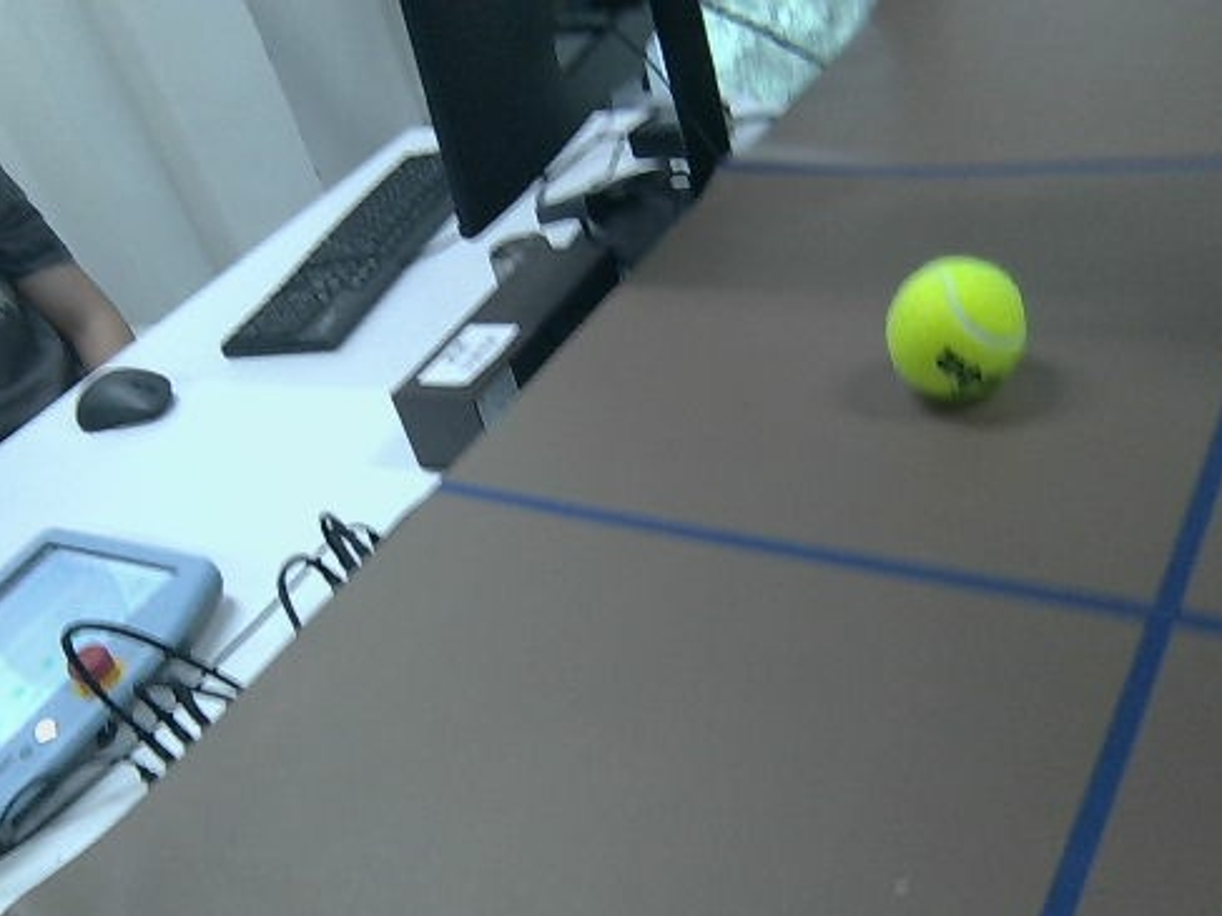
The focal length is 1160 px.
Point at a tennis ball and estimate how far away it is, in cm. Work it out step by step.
Pixel: (954, 324)
Opposite edges: (956, 257), (956, 402)
Span in pixels = 402 − 257 = 145 px
True span ≈ 7.4 cm
Depth = focal length × true span / span in pixels = 1160 × 7.4 / 145 = 59.2 cm
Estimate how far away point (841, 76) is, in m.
1.006
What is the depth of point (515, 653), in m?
0.573
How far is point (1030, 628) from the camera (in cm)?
49.3
